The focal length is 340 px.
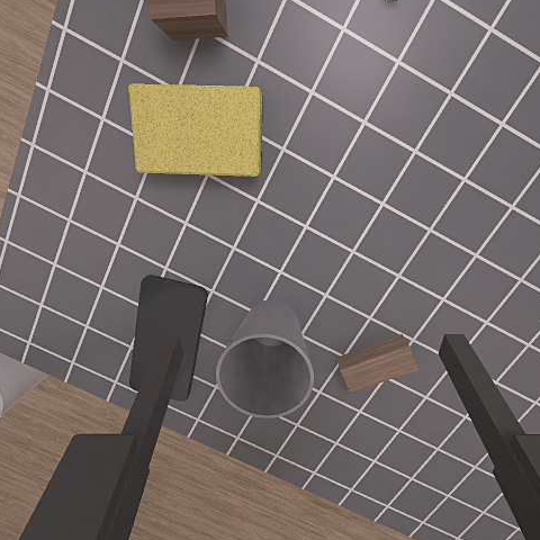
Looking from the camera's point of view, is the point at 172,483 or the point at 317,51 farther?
the point at 172,483

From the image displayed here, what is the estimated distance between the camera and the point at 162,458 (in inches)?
58.43

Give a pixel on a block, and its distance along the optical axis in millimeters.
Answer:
(377, 363), 367 millimeters

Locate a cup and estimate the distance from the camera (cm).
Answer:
(267, 363), 36.7 cm

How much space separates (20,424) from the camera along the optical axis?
1.48 metres

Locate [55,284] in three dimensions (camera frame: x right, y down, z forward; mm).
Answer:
(-242, 16, 393)

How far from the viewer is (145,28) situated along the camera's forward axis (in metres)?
0.31

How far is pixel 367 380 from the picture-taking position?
374 millimetres

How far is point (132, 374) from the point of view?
16.32 inches

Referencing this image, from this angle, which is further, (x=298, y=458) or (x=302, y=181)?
(x=298, y=458)

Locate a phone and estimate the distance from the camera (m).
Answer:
[168,317], 0.387 m

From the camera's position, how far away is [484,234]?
0.34 metres

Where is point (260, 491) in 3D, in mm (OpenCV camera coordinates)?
(-41, 956, 1505)

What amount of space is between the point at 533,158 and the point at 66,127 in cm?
44.8

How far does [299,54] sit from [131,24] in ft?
0.50

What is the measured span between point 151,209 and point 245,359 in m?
0.18

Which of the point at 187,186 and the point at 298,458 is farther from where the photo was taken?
the point at 298,458

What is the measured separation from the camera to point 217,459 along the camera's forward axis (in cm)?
146.6

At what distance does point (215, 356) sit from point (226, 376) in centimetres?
9.8

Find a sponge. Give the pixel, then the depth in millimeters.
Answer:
[197,129], 302 millimeters

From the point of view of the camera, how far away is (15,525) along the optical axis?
167.7 cm
